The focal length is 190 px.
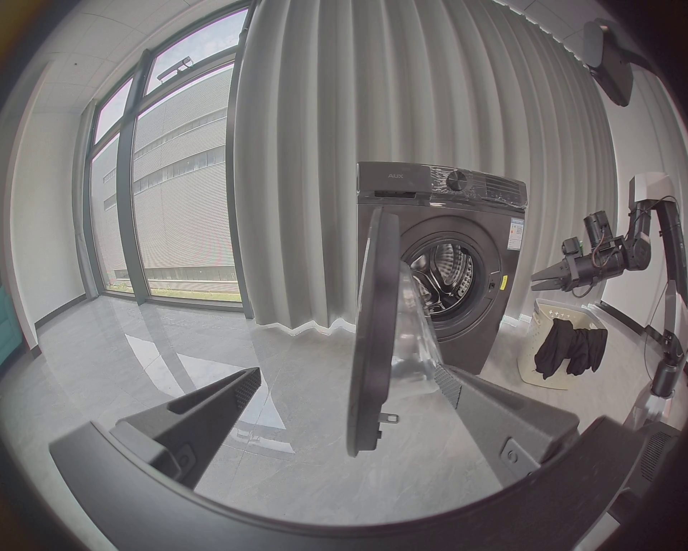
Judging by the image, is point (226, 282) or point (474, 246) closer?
point (474, 246)

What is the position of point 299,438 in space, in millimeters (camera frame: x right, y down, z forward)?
(-152, 554, 495)

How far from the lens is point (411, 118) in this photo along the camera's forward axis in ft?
2.559

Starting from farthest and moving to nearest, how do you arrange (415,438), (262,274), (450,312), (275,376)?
(262,274) > (275,376) > (450,312) > (415,438)

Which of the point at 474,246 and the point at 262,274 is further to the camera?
the point at 262,274

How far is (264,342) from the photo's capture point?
3.310 feet

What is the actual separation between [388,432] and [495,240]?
2.433 feet

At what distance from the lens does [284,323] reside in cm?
111.2

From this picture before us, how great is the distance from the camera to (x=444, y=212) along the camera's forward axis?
1.622 feet

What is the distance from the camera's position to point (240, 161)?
31.72 inches

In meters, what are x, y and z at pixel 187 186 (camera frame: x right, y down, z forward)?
(-1.239, -0.707, 1.109)

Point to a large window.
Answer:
(173,180)

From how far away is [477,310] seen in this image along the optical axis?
1.930 feet

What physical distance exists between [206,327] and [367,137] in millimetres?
1534

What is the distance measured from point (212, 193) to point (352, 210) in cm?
106.0

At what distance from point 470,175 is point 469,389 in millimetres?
616

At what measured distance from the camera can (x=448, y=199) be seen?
1.563 ft

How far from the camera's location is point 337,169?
2.781 ft
